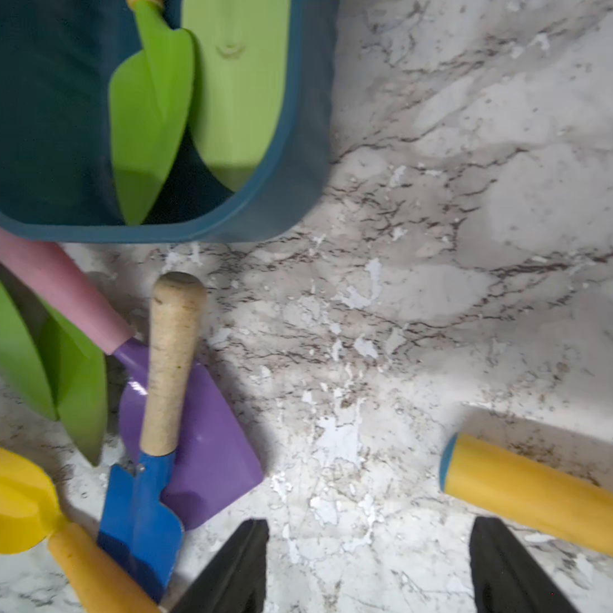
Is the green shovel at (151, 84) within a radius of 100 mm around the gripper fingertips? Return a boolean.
false
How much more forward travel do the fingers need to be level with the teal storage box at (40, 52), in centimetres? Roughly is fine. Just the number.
16
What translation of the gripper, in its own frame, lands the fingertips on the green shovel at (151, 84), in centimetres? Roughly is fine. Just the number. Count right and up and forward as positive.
(-11, 11, 17)
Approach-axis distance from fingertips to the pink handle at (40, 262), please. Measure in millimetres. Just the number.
104
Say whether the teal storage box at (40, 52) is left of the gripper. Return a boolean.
true
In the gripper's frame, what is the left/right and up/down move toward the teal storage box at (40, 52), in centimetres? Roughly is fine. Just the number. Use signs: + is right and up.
(-16, 12)
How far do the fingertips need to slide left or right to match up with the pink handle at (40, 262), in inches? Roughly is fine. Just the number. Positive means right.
-6
